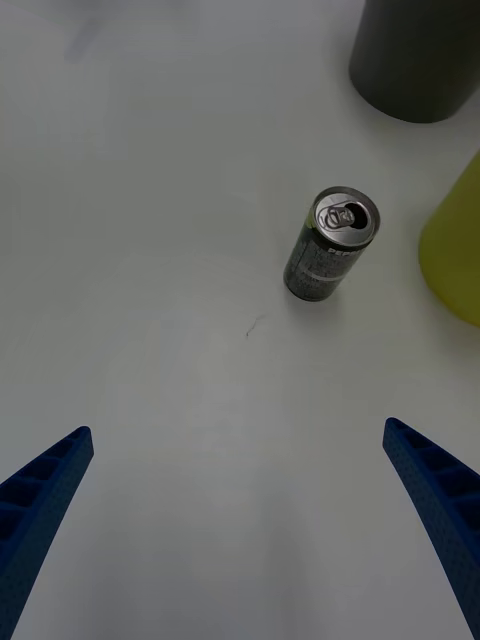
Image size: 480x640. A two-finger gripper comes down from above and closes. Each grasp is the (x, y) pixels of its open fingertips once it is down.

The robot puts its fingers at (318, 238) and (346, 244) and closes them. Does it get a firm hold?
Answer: No

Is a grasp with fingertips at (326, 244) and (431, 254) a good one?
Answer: No

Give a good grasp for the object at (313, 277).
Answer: [[293, 214], [372, 261]]

